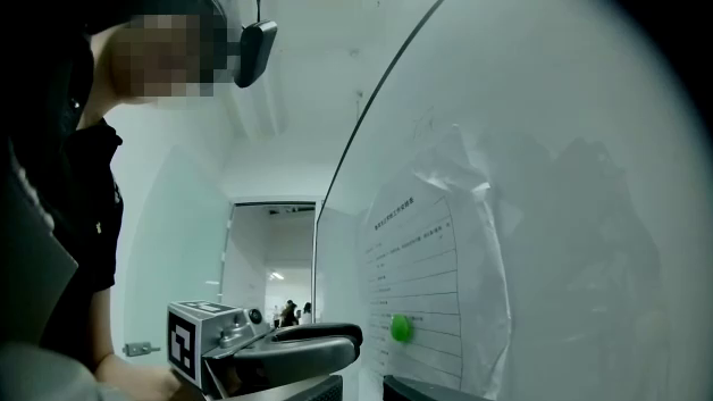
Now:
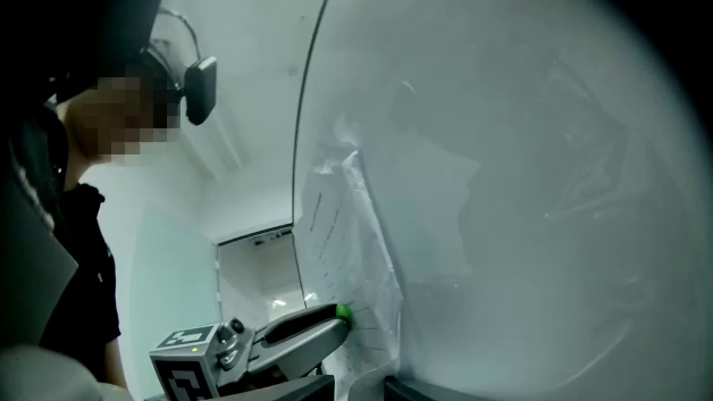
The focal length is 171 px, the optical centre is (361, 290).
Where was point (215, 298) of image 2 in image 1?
[219, 257]
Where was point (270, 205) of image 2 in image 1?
[301, 179]
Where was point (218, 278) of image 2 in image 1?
[227, 238]
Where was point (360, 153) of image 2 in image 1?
[494, 189]
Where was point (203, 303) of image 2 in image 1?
[207, 261]
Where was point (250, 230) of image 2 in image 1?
[272, 198]
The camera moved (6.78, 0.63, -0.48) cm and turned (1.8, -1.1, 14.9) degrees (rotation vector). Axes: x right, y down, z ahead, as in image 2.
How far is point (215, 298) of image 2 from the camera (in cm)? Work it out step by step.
In image 1: (219, 257)
Lens distortion: too large to triangulate
Estimated depth ≈ 131.3 cm
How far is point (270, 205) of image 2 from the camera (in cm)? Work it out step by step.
In image 1: (301, 179)
Lens distortion: too large to triangulate
Estimated depth ≈ 159.2 cm
